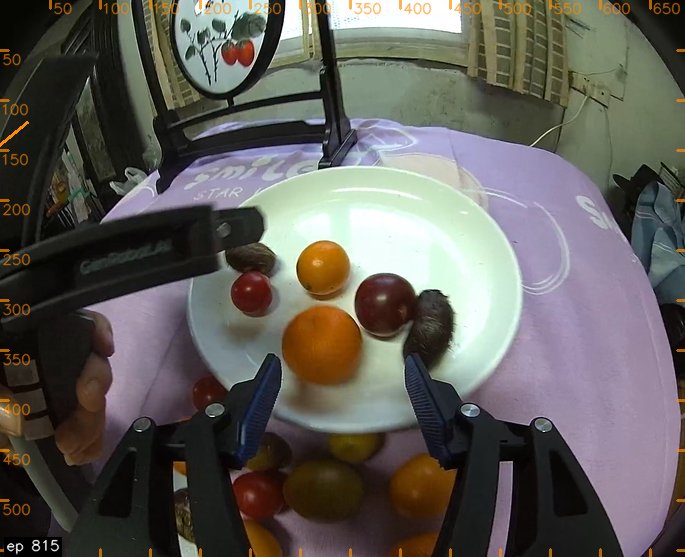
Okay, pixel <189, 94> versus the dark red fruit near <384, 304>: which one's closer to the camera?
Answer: Between pixel <189, 94> and the dark red fruit near <384, 304>, the lens is nearest to the dark red fruit near <384, 304>.
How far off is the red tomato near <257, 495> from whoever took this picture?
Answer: The red tomato near <257, 495> appears at a camera distance of 100 mm.
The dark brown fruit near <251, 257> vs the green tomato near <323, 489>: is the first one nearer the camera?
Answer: nope
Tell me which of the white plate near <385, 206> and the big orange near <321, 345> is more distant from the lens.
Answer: Of the white plate near <385, 206> and the big orange near <321, 345>, the one with the larger depth is the white plate.
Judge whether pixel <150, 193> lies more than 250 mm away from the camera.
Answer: yep
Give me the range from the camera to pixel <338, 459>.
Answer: From where the picture was taken, pixel <338, 459> is about 121 mm away.
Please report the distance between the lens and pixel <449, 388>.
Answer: Relative to the camera, pixel <449, 388> sits at a depth of 88 mm.
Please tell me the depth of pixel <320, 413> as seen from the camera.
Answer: The distance from the camera to pixel <320, 413> is 127 mm.
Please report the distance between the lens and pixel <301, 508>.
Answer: The camera's distance to pixel <301, 508> comes out to 94 mm.
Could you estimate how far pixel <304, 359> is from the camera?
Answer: The depth of pixel <304, 359> is 134 mm.
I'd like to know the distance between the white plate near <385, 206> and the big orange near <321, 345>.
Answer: The big orange near <321, 345> lies at a distance from the white plate near <385, 206> of about 172 mm.
